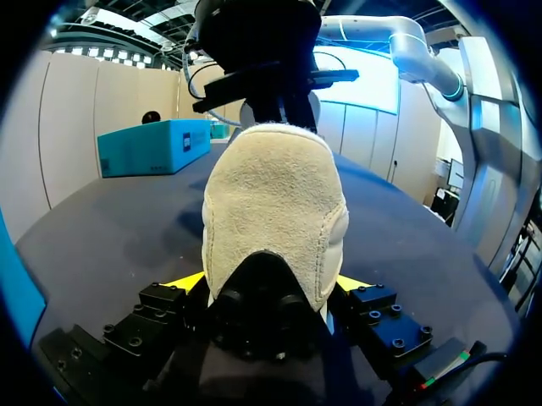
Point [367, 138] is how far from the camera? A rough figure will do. It's roughly 185 cm from the lens.
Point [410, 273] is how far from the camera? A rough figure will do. It's roughly 15 cm from the lens.
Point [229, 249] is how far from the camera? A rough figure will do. It's roughly 7 cm from the lens.
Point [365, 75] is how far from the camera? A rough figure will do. It's roughly 115 cm from the lens.
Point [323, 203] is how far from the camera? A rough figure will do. It's roughly 7 cm from the lens.
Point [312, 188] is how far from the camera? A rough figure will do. It's roughly 7 cm from the lens.
